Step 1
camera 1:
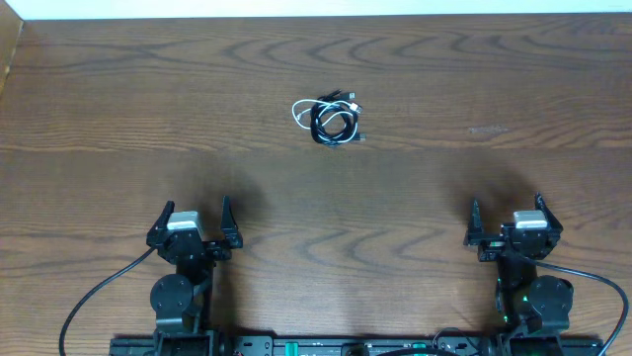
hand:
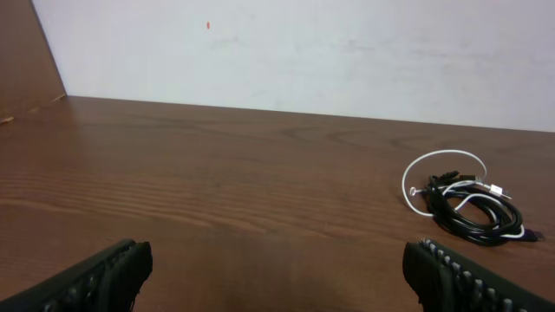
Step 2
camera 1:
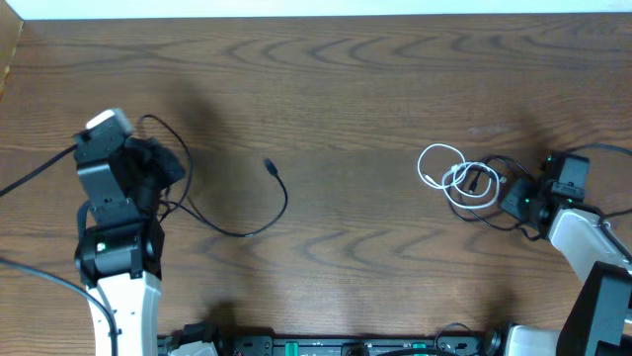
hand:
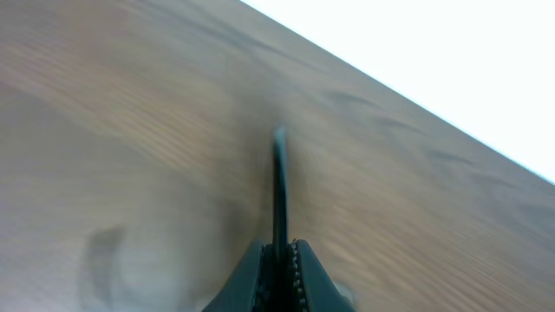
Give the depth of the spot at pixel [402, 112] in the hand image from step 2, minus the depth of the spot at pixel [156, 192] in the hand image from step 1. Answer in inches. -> 6.3 inches
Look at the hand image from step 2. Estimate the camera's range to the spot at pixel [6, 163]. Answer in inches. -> 11.4 inches
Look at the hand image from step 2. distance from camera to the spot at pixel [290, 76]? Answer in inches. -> 18.8 inches
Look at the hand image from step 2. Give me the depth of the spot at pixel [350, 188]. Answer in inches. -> 16.4 inches
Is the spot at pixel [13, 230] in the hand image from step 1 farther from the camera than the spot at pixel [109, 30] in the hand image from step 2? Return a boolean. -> false
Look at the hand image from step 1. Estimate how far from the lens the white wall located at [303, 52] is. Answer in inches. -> 21.8 inches
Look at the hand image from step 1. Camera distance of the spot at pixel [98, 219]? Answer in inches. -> 12.8 inches
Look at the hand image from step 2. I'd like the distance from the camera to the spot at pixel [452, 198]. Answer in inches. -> 18.6 inches
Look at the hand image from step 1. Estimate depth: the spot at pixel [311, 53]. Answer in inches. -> 21.8 inches
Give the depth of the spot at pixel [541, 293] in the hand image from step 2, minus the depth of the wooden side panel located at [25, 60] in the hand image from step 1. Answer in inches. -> -5.1 inches
